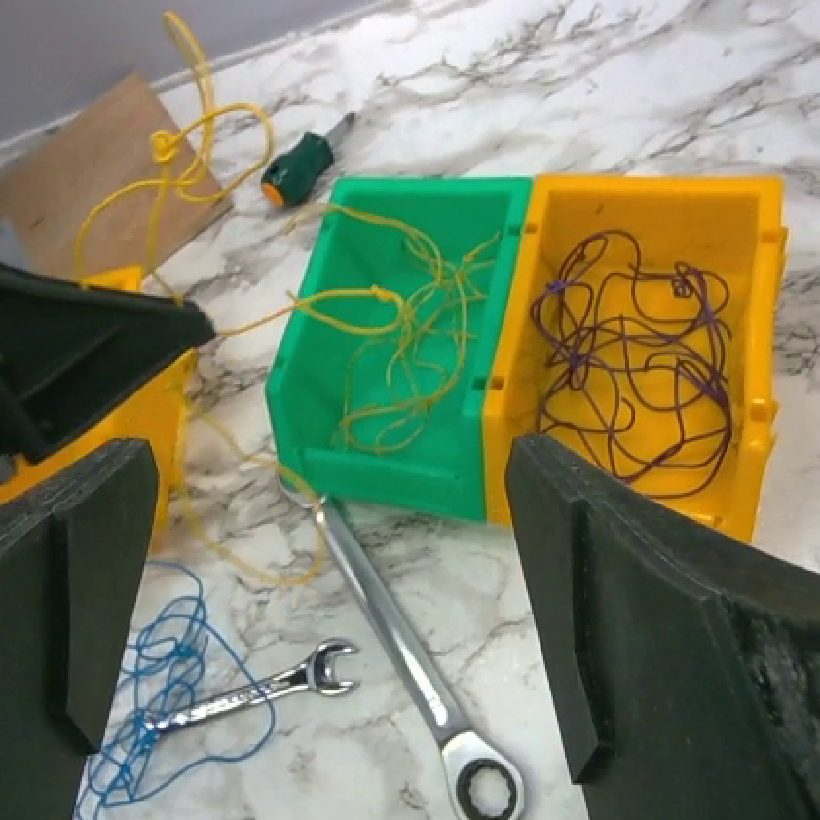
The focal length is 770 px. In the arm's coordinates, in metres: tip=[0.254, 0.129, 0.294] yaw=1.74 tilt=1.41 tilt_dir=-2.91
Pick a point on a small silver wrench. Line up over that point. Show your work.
Small silver wrench: pixel (312, 672)
Going straight down, the gripper lands at: (564, 659)
Offset right in the picture ≈ -0.134 m
Offset up in the picture ≈ 0.002 m
Picture right, in the arm's axes = (cos(yaw), sin(yaw)) = (cos(1.74), sin(1.74)) = (-0.168, 0.986)
Picture up, in the arm's axes = (-sin(yaw), cos(yaw)) = (-0.986, -0.168)
Move = offset right * picture right + offset up * picture up = -0.134 * (-0.168, 0.986) + 0.002 * (-0.986, -0.168) = (0.021, -0.132) m
Goal = tip + move = (0.254, 0.129) + (0.021, -0.132) = (0.275, -0.003) m
Length of the move = sqrt(0.021^2 + (-0.132)^2) = 0.134 m
Already lined up (within 0.02 m)? 0.134 >= 0.02, so no
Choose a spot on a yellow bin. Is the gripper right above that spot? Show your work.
Yellow bin: pixel (715, 224)
Going straight down, the gripper lands at: (564, 659)
Offset right in the picture ≈ 0.112 m
Offset up in the picture ≈ 0.188 m
Picture right, in the arm's axes = (cos(yaw), sin(yaw)) = (cos(1.74), sin(1.74)) = (-0.168, 0.986)
Picture up, in the arm's axes = (-sin(yaw), cos(yaw)) = (-0.986, -0.168)
Move = offset right * picture right + offset up * picture up = 0.112 * (-0.168, 0.986) + 0.188 * (-0.986, -0.168) = (-0.204, 0.079) m
Goal = tip + move = (0.254, 0.129) + (-0.204, 0.079) = (0.050, 0.208) m
Length of the move = sqrt((-0.204)^2 + 0.079^2) = 0.219 m
Lined up (within 0.02 m)? 0.219 >= 0.02, so no
